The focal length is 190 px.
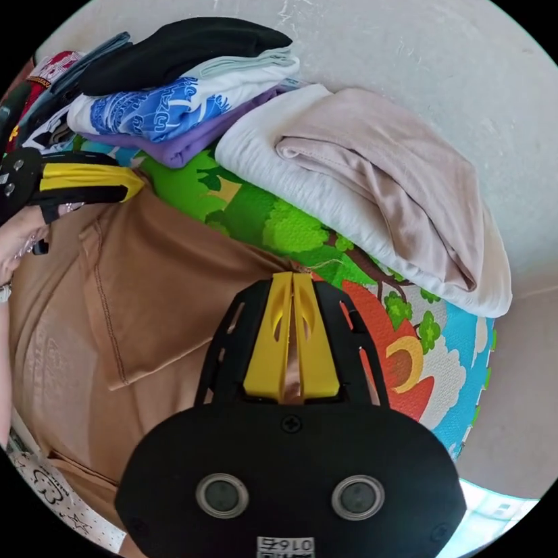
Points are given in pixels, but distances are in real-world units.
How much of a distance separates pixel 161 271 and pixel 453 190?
1.249 feet

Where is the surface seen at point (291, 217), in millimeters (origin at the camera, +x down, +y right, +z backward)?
(-79, 15, -236)

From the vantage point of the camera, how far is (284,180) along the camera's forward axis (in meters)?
0.204

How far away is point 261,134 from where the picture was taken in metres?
0.196

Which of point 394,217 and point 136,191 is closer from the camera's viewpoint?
point 394,217

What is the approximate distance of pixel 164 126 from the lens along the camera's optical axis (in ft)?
0.461

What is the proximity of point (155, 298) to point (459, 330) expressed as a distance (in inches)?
17.83

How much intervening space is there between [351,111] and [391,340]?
0.348m

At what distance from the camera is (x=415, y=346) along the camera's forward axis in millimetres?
214

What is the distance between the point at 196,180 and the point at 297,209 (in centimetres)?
14.6

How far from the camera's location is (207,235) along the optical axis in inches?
7.99

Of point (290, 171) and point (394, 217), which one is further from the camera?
point (290, 171)

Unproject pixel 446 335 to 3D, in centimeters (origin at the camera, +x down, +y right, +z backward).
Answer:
(9.2, 26.9, -22.5)

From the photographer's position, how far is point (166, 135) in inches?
5.98

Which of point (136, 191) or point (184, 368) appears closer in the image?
point (184, 368)

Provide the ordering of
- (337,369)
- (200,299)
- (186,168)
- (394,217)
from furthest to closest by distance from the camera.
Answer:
1. (186,168)
2. (200,299)
3. (394,217)
4. (337,369)

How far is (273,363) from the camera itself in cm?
6.8

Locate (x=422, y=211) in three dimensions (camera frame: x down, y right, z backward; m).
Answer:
(-0.068, 0.141, -0.148)

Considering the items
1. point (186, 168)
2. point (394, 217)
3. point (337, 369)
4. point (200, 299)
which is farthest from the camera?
point (186, 168)

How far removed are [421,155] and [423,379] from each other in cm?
32.4

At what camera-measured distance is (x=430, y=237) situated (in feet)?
0.499

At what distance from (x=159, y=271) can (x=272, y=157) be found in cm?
18.5

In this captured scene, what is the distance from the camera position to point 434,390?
19.9cm
